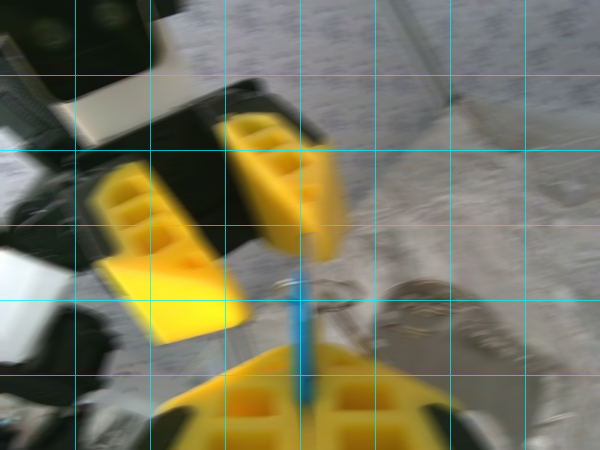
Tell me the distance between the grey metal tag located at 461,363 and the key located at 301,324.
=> around 0.515 m
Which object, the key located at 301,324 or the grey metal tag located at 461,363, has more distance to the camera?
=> the grey metal tag
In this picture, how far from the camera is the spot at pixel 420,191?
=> around 0.732 m
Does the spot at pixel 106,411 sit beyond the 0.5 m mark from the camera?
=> yes
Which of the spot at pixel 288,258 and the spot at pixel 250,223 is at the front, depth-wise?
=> the spot at pixel 250,223
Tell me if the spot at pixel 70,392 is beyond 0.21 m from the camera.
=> yes
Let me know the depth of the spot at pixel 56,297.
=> around 0.299 m
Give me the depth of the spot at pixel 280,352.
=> around 0.086 m
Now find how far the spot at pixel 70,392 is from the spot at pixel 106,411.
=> around 0.725 m
